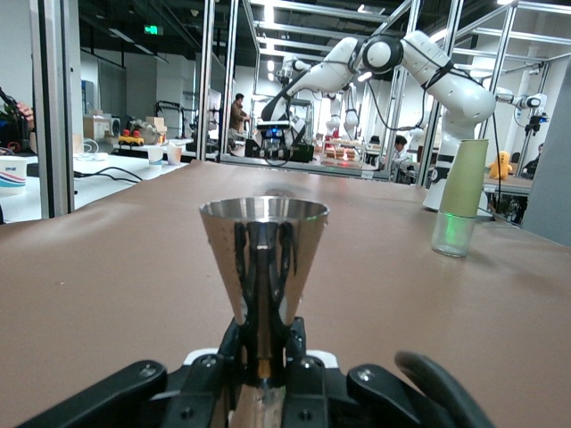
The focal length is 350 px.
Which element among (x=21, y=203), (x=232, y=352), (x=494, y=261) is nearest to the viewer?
(x=232, y=352)

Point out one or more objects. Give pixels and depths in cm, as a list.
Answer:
- cup [263,253]: 10.6 cm
- bottle [461,198]: 67.3 cm

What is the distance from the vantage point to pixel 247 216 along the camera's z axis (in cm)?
13.8

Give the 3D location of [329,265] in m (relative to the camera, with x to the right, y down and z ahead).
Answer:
(0.070, 0.080, 0.583)

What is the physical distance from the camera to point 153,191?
98.3 centimetres

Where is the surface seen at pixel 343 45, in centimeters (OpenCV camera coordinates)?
(19.1, -59.2, 117.7)

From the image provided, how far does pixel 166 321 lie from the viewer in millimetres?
368

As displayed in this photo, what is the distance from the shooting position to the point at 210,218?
0.355 ft

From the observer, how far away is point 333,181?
5.366 ft

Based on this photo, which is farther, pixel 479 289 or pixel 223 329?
pixel 479 289

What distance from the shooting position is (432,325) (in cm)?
42.5

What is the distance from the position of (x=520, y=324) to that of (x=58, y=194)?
75.3cm

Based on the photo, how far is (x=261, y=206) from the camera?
141 millimetres

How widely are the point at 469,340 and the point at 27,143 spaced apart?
1.73m

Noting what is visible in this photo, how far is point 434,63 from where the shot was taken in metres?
0.99

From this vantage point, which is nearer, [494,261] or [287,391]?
[287,391]

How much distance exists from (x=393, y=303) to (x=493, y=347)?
12.6 cm

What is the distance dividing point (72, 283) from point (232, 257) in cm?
40.8
